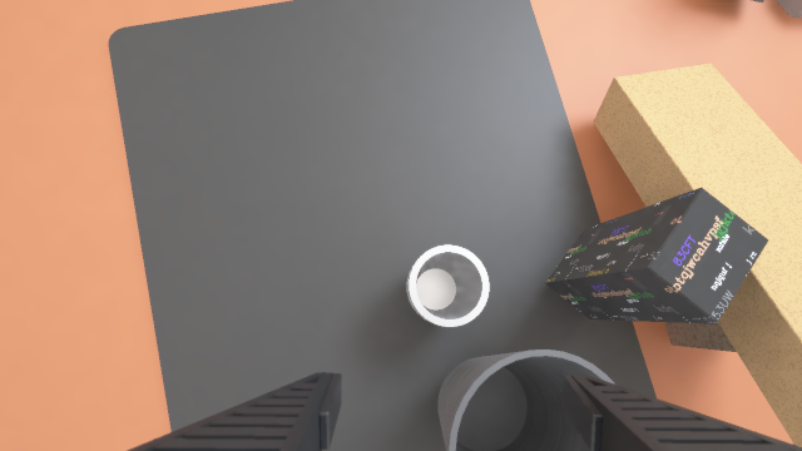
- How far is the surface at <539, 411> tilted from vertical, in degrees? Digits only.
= 7
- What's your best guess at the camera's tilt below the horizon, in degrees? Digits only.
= 78
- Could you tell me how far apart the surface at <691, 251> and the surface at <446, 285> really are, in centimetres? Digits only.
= 15.1
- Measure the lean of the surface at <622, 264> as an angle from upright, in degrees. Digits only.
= 0
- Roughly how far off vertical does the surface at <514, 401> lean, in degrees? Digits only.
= 90
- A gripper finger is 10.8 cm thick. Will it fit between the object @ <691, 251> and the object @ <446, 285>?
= no
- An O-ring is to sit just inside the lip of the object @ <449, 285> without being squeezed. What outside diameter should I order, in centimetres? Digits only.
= 4.0
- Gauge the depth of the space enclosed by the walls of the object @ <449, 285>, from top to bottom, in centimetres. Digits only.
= 4.8
